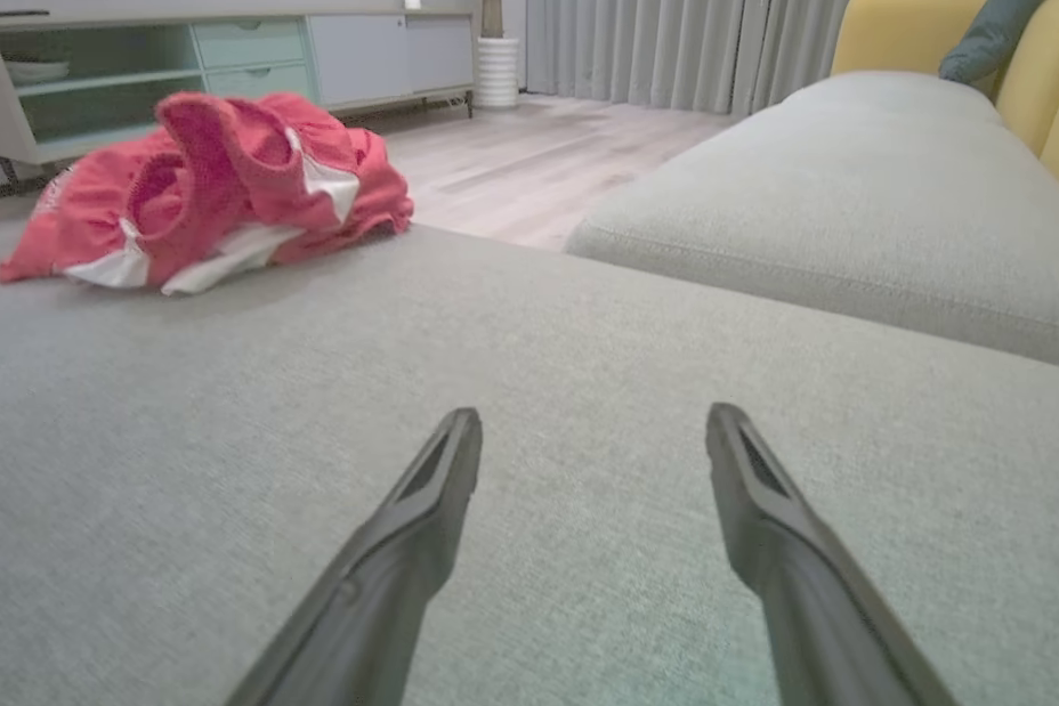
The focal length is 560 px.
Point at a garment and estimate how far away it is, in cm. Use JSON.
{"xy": [208, 189], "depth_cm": 31.1}
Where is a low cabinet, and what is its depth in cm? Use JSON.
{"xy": [197, 59], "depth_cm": 181.0}
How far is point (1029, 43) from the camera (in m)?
1.523
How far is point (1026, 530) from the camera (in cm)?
17.5
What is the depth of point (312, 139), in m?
0.363
